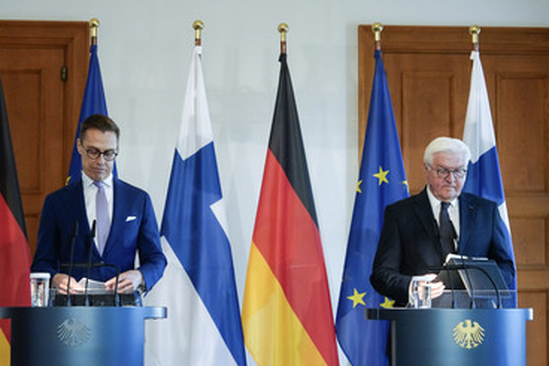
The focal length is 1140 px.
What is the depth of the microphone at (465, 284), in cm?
407.5
